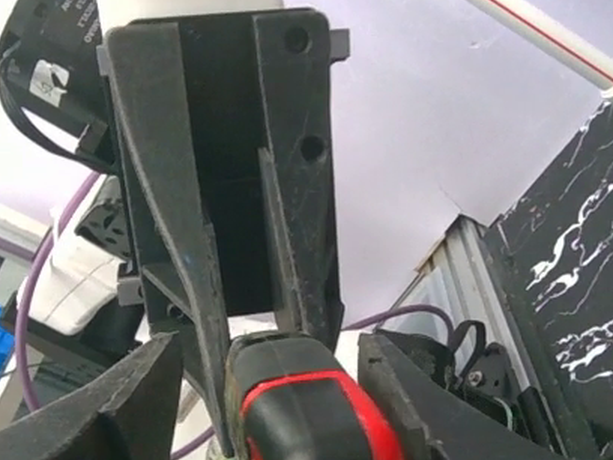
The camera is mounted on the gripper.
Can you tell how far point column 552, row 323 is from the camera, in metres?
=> Approximately 0.571 m.
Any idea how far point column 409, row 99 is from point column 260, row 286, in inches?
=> Just about 21.4 in.
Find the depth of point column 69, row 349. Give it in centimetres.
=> 51.3 cm, roughly.
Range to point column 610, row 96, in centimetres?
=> 56.9 cm, roughly.
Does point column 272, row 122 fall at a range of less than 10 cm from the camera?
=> No.
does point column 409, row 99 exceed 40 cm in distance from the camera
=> Yes.
